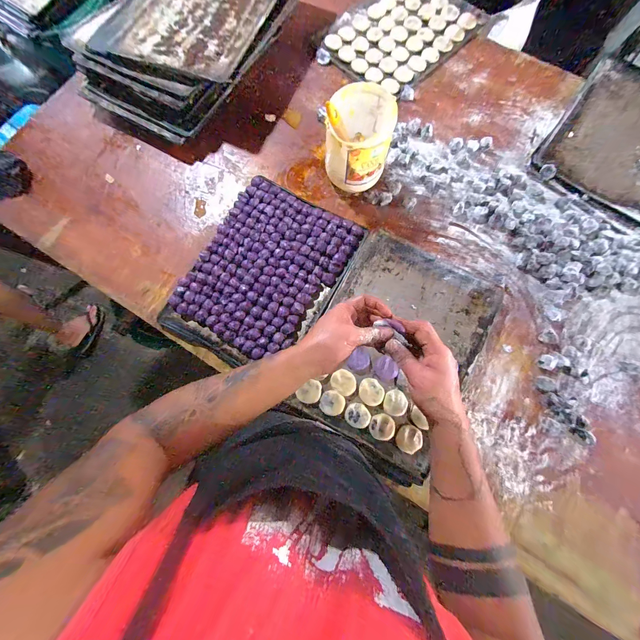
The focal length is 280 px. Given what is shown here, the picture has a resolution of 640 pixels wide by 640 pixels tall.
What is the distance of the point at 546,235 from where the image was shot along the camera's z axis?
0.66 metres

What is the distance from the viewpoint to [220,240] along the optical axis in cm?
67.8

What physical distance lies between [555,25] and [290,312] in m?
1.99

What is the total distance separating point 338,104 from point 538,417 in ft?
2.66

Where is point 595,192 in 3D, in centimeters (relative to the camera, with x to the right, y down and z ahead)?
(69.7, -32.3, 70.0)

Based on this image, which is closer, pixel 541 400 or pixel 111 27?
pixel 541 400

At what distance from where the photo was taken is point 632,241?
0.66m

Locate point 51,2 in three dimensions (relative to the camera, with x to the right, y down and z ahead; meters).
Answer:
(-1.137, -1.344, 1.172)

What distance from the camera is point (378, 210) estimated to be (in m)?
0.71

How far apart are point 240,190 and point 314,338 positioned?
1.734 ft

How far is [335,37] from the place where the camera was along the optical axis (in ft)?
2.66

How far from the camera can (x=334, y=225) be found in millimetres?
679

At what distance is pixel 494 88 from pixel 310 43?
0.55 meters

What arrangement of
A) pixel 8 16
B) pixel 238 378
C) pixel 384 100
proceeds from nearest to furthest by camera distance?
pixel 238 378 → pixel 384 100 → pixel 8 16

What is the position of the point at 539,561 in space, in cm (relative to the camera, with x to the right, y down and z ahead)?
(46.3, 51.1, 58.5)

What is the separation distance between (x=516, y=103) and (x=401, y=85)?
34.5 cm

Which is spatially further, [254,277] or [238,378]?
[254,277]

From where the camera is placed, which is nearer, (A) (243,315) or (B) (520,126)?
(A) (243,315)

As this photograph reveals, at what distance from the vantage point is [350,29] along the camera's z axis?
2.688 ft

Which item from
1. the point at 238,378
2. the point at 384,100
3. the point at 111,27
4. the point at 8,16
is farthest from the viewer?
the point at 8,16

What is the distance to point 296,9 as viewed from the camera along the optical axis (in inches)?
30.14

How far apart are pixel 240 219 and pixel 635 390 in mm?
981

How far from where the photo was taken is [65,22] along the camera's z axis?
123.7 cm
